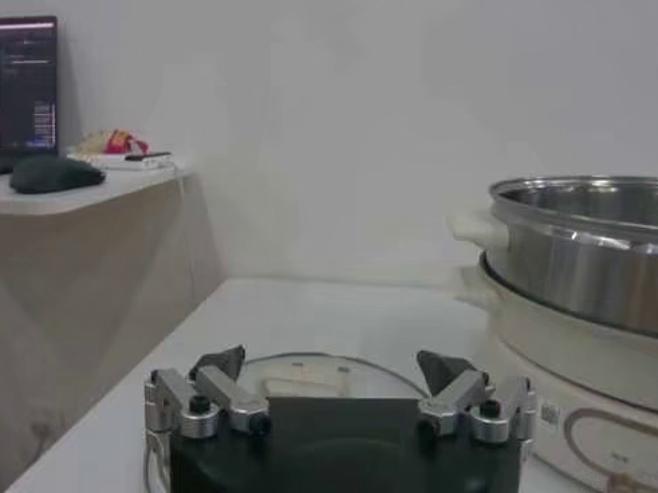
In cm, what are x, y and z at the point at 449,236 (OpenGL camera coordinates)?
(20.0, 1.7, -74.1)

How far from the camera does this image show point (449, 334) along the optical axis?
61.2 cm

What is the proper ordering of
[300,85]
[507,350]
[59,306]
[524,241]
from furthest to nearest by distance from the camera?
[59,306] → [300,85] → [507,350] → [524,241]

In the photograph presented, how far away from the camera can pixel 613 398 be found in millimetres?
325

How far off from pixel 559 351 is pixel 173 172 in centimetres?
61.4

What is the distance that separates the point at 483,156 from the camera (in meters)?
0.694

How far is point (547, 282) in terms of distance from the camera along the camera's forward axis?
33.7 centimetres

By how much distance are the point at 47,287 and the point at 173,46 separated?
0.587 metres

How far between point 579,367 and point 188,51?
0.727 metres

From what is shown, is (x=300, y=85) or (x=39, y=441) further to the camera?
(x=39, y=441)

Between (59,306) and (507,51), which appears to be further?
(59,306)

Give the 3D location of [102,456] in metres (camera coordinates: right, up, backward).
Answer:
(-0.213, -0.197, -0.404)

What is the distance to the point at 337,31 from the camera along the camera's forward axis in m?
0.687

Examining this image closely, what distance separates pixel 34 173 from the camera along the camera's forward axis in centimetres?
50.6

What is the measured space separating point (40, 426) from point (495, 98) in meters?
1.223

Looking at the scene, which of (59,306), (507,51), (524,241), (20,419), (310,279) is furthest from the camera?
(20,419)

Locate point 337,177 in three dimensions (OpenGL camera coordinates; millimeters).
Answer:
(13, 117, -753)

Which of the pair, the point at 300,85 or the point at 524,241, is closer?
the point at 524,241

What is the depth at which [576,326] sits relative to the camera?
1.062 feet

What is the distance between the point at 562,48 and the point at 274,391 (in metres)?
0.608

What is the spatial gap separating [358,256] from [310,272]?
0.095 m

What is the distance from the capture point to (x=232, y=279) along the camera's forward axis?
2.652ft

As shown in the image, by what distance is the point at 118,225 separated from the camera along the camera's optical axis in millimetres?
860
